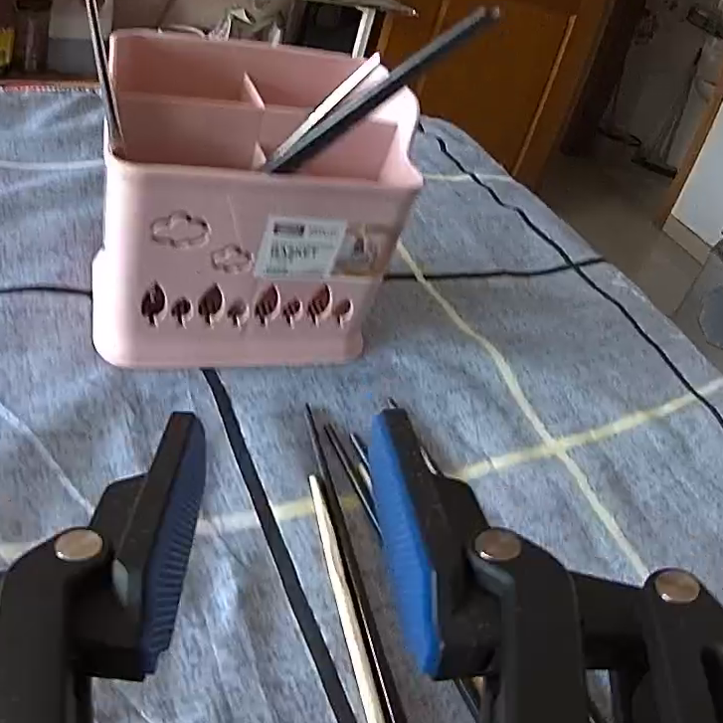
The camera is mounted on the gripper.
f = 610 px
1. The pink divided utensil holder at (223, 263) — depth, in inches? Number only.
11
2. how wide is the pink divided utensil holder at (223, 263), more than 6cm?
yes
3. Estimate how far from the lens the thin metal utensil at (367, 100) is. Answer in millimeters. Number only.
225
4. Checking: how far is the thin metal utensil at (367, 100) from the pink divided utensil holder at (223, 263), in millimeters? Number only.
100
